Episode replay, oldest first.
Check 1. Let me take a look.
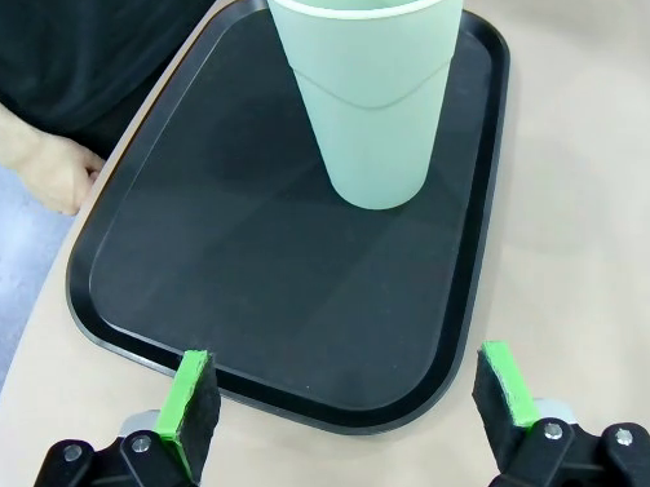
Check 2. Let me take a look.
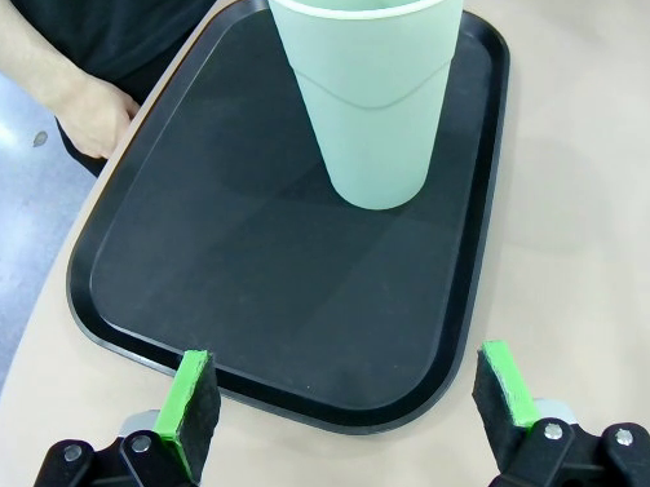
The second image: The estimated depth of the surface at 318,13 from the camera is 154mm.
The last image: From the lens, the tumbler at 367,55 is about 168mm away.
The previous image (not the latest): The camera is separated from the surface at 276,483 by 236mm.
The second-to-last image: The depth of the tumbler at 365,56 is 170mm.
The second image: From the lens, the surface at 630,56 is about 337mm away.
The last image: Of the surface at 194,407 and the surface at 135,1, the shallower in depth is the surface at 194,407.
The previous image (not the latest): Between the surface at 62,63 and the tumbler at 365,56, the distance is 392mm.
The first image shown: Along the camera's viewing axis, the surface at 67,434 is 260mm out.
